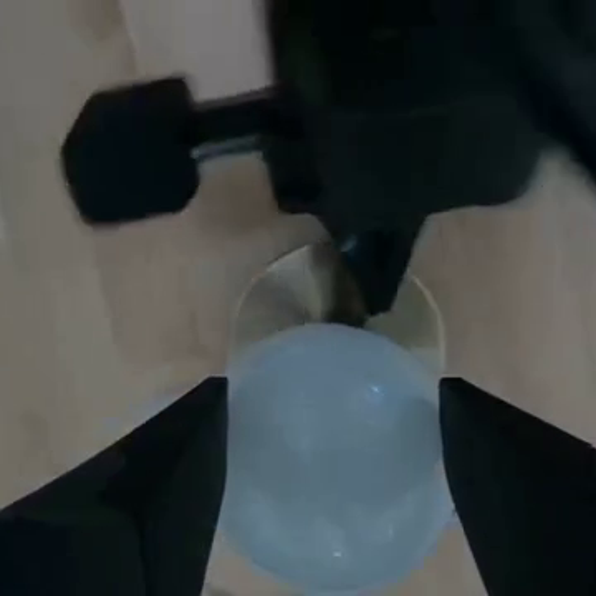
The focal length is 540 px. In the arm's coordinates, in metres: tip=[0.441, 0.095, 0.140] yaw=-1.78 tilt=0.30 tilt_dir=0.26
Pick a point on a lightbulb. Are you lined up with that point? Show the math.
Lightbulb: at (326, 456)
Going straight down, the gripper lands at: (334, 392)
Offset right in the picture ≈ -0.001 m
Offset up in the picture ≈ -0.013 m
Picture right, in the arm's axes = (cos(yaw), sin(yaw)) = (cos(-1.78), sin(-1.78)) = (-0.208, -0.978)
Picture up, in the arm's axes = (-sin(yaw), cos(yaw)) = (0.978, -0.208)
Move = offset right · picture right + offset up · picture up = -0.001 · (-0.208, -0.978) + (-0.013) · (0.978, -0.208) = (-0.013, 0.004) m
New position = tip + move = (0.441, 0.095) + (-0.013, 0.004) = (0.428, 0.099) m
Distance to move = √((-0.013)² + 0.004²) = 0.014 m
Lined up (within 0.02 m)? 0.014 < 0.02, so yes
